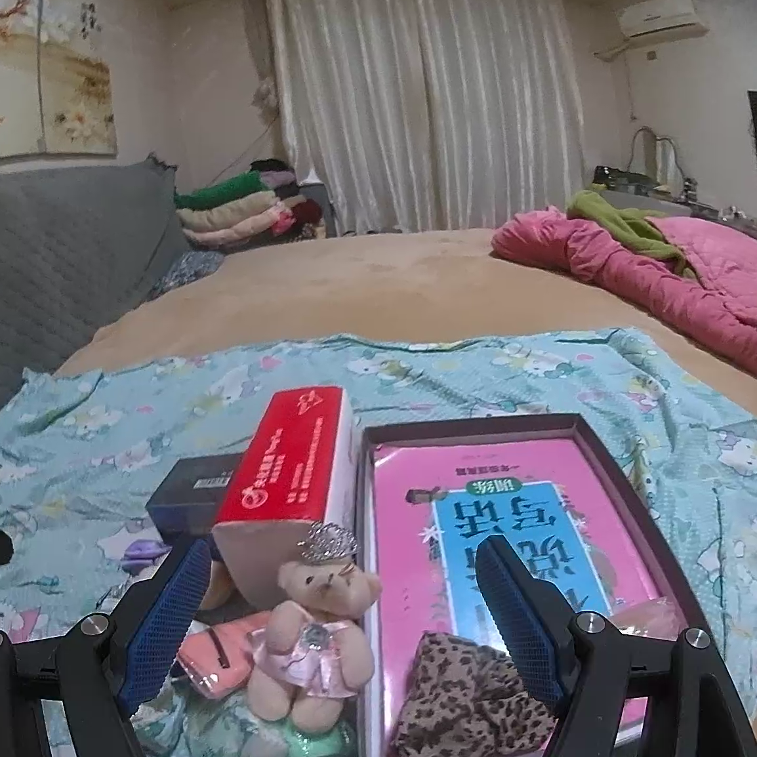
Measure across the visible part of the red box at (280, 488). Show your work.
Real span: about 8.7 cm
Edge pixels: (238, 467), (351, 525)
Span in pixels = sqrt((351 - 238)^2 + (525 - 467)^2) = 127 px
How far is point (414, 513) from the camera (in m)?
0.322
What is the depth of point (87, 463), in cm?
44.6
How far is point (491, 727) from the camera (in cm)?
15.3
